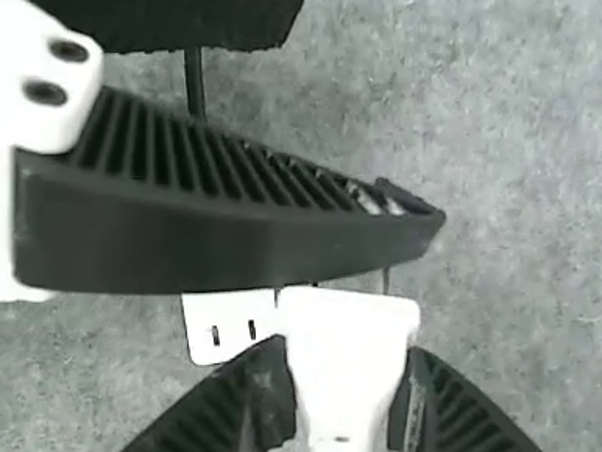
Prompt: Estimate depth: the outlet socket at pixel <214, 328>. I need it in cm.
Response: Roughly 25.4 centimetres

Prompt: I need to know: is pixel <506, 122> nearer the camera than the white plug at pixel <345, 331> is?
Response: No

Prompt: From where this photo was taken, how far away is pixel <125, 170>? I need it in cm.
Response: Roughly 9.5 centimetres

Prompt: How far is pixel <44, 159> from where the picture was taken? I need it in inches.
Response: Roughly 3.6 inches

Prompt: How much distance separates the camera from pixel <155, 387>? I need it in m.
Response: Roughly 0.252 metres

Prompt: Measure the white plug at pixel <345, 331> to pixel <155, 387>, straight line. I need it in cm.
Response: Roughly 14.7 centimetres

